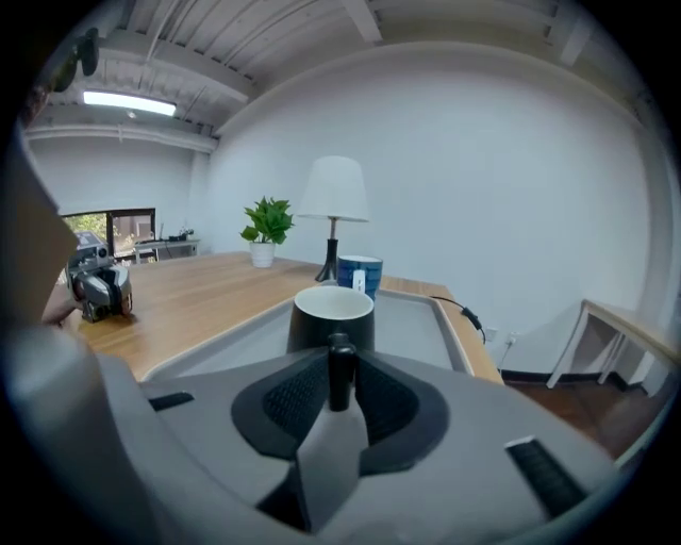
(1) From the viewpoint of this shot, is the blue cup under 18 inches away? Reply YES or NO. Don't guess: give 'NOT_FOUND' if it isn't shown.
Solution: YES
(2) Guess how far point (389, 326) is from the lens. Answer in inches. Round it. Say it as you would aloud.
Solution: nine inches
